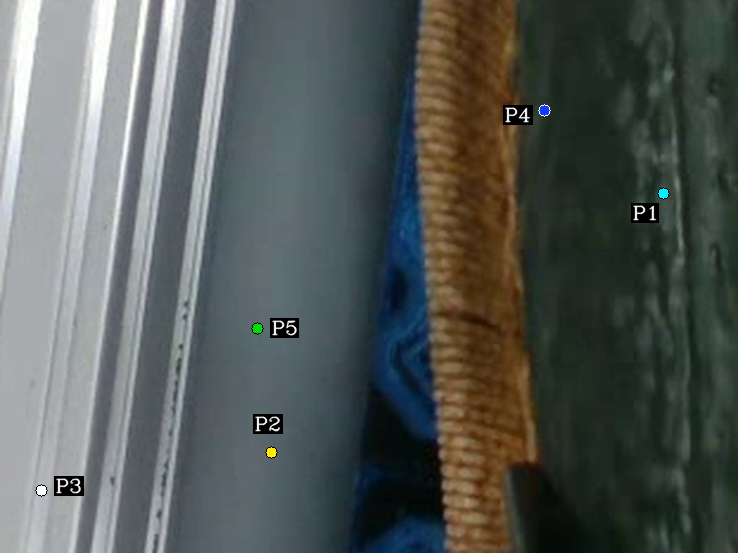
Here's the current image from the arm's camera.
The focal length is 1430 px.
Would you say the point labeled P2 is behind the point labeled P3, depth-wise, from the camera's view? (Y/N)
Y
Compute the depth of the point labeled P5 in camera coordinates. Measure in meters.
0.588 m
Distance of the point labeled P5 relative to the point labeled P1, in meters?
0.443 m
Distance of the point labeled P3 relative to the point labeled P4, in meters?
0.333 m
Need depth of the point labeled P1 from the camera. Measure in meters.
0.153 m
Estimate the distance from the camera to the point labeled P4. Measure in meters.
0.162 m
